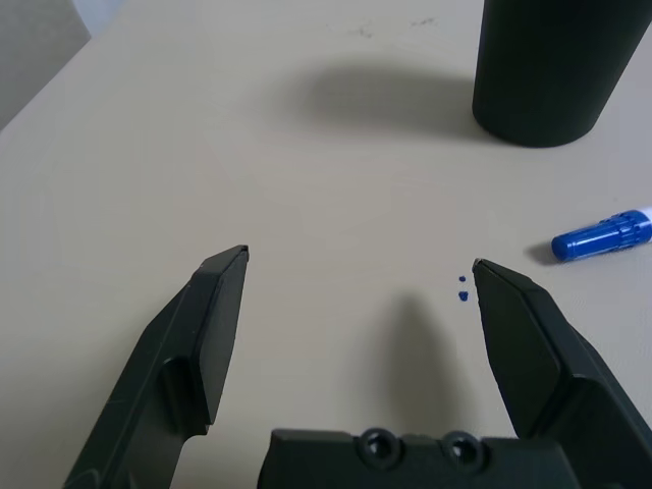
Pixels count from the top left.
**Compared with the surface at x=622, y=295, is the surface at x=145, y=239 farther from the camera?**
yep

**Compared with the surface at x=316, y=97, is the surface at x=358, y=210 farther from the camera?**
nope

**What is the distance between the camera and the surface at x=80, y=366? Roughly is fine.**
The depth is 167 mm.

**Say whether the surface at x=279, y=268 is located less than 100 mm from the camera that shot this.**
nope

**Distance of the surface at x=576, y=209 from the lens? Roughly is fine.**
I'd estimate 176 mm.

